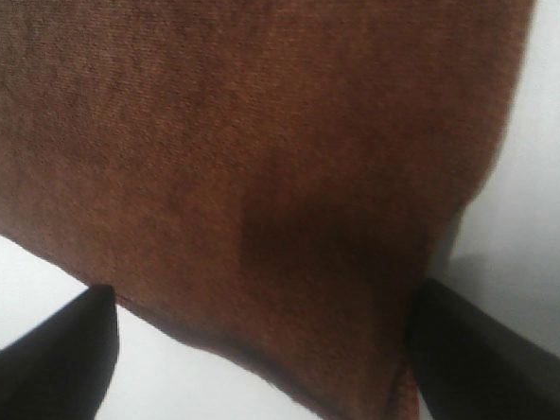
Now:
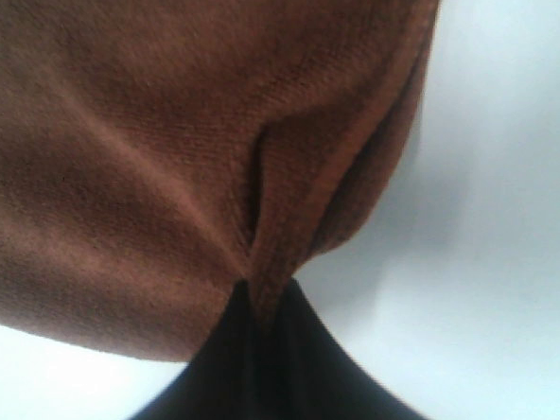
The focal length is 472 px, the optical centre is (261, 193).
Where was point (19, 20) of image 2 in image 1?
out of view
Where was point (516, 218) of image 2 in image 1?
out of view
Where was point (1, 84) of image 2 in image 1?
out of view
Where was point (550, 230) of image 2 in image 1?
out of view
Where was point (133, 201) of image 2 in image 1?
out of view
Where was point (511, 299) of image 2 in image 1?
out of view
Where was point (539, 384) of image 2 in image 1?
out of view
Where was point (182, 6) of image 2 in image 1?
out of view
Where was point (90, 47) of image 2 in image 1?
out of view
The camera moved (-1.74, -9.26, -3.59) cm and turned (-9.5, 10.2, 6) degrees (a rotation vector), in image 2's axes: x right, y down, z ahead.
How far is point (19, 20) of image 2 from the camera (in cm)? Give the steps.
Match in image 1: out of view, so can't triangulate
Estimated depth ≈ 14.1 cm
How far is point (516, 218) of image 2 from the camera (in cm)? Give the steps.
Match in image 1: out of view, so can't triangulate
Estimated depth ≈ 11.1 cm
